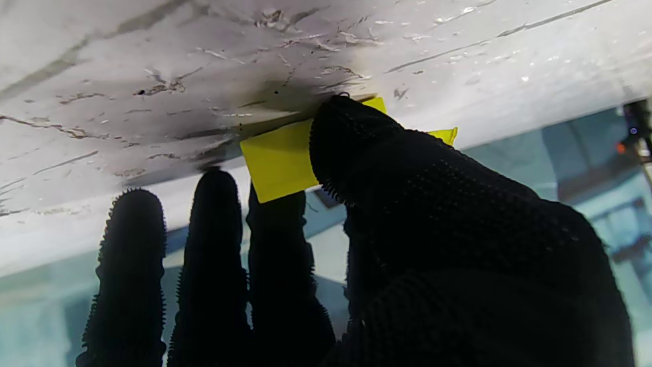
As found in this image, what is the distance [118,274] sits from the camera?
9.8 cm

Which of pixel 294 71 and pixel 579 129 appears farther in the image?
pixel 579 129

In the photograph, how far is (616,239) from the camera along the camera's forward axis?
2.833 ft

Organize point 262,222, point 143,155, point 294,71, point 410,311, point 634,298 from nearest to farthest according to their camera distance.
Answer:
point 410,311
point 294,71
point 143,155
point 262,222
point 634,298

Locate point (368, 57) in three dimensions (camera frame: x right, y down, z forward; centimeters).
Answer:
(0.8, -2.3, 6.6)

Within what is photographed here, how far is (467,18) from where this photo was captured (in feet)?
0.20

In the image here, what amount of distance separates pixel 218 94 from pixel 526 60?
0.292ft

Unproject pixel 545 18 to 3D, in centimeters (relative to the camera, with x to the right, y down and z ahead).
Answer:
(4.4, -3.3, 7.5)

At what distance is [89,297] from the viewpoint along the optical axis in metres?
0.43

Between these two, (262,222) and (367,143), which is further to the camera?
(262,222)

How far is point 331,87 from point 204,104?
0.03 meters

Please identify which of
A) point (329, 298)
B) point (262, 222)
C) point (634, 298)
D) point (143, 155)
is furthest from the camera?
point (634, 298)

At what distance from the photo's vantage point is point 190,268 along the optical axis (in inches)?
4.20

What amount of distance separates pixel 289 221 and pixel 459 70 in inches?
2.47

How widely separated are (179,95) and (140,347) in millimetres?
72

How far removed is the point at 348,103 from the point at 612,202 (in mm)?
1029

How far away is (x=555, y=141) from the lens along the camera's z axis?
833 mm

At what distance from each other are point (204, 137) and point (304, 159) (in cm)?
2.5

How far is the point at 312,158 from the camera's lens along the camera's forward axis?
8.6cm

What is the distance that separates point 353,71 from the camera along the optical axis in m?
0.07

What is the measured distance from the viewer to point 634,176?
3.015ft

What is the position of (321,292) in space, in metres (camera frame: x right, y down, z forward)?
(-0.007, 0.162, 0.554)

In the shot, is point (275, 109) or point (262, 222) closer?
point (275, 109)
